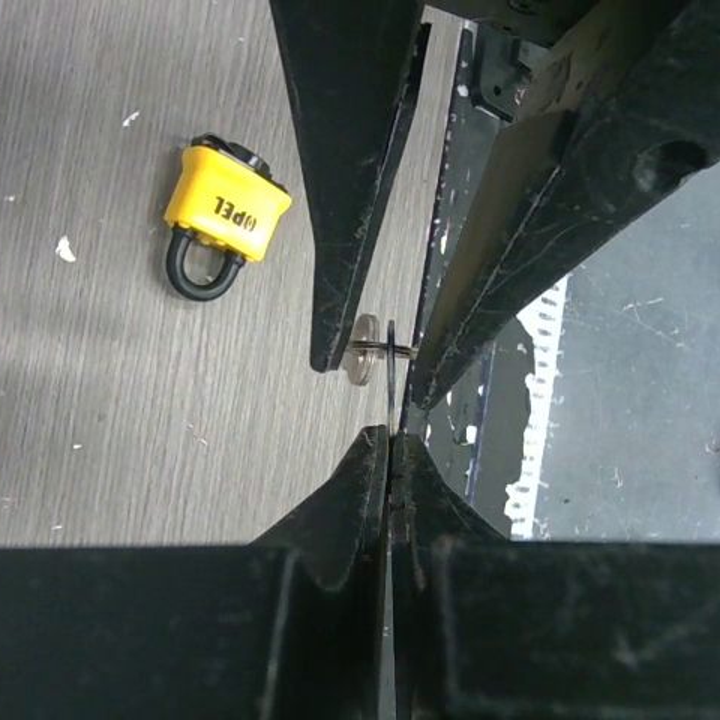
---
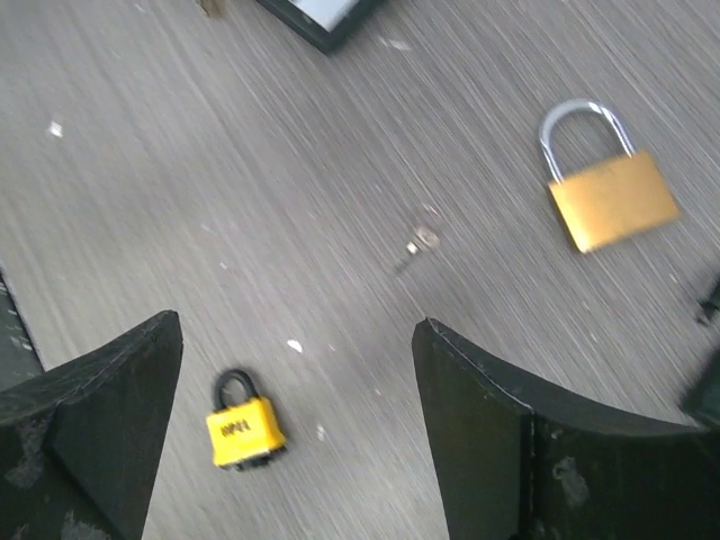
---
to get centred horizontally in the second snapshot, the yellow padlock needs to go left.
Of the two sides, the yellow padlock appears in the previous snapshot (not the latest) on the left.
